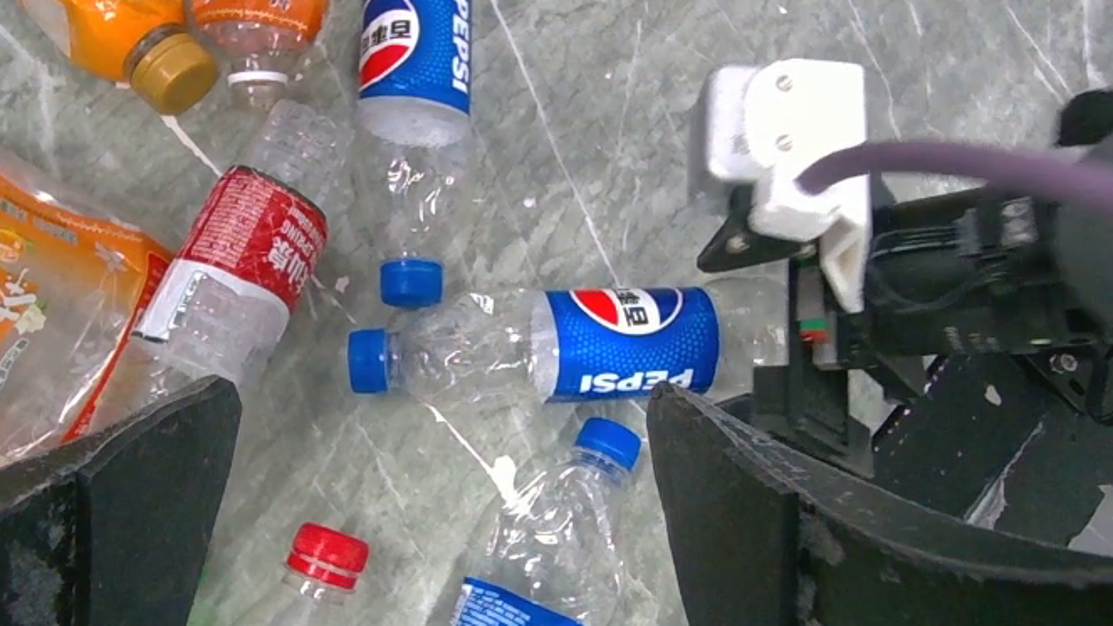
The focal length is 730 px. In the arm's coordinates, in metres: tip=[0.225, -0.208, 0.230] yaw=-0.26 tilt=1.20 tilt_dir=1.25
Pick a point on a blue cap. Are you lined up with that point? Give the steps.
Blue cap: at (410, 274)
Going straight down, the gripper lands at: (387, 477)
Gap right in the image ≈ 0.005 m
Gap up in the image ≈ 0.092 m
Image right, in the arm's axes = (cos(yaw), sin(yaw)) = (cos(-0.26), sin(-0.26)) = (0.966, -0.257)
Image up, in the arm's axes = (-sin(yaw), cos(yaw)) = (0.257, 0.966)
Move = gap right × image right + gap up × image up = 0.005 × (0.966, -0.257) + 0.092 × (0.257, 0.966) = (0.028, 0.088) m
Goal = tip + move = (0.225, -0.208) + (0.028, 0.088) = (0.253, -0.120) m
Length of the move = √(0.028² + 0.088²) = 0.092 m
Lined up (within 0.02 m)? 0.092 ≥ 0.02, so no
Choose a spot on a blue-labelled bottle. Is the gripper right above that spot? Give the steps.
Blue-labelled bottle: at (538, 606)
Going straight down, the gripper lands at: (387, 477)
Gap right in the image ≈ 0.064 m
Gap up in the image ≈ -0.055 m
Image right, in the arm's axes = (cos(yaw), sin(yaw)) = (cos(-0.26), sin(-0.26)) = (0.966, -0.257)
Image up, in the arm's axes = (-sin(yaw), cos(yaw)) = (0.257, 0.966)
Move = gap right × image right + gap up × image up = 0.064 × (0.966, -0.257) + (-0.055) × (0.257, 0.966) = (0.048, -0.070) m
Goal = tip + move = (0.225, -0.208) + (0.048, -0.070) = (0.273, -0.278) m
Length of the move = √(0.048² + (-0.070)²) = 0.085 m
Lined up (within 0.02 m)? 0.085 ≥ 0.02, so no
